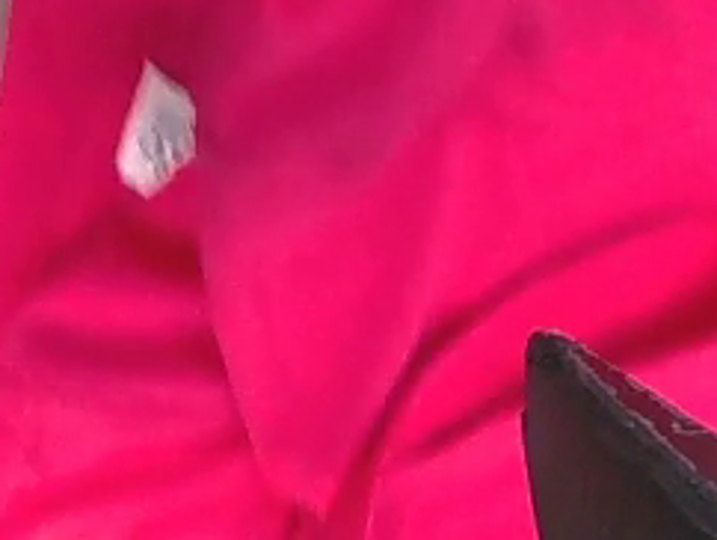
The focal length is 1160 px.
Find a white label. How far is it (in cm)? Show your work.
Location: (161, 126)
Edges: (143, 193), (176, 85)
Size in the image = sqrt((176 - 143)^2 + (193 - 85)^2) = 113 px
Actual size ≈ 2.3 cm
Distance = focal length * actual size / size in the image = 1160 * 2.3 / 113 = 23.6 cm
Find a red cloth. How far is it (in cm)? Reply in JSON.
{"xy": [543, 43], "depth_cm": 22.7}
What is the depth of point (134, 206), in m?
0.239
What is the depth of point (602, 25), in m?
0.228
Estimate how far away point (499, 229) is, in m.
0.249
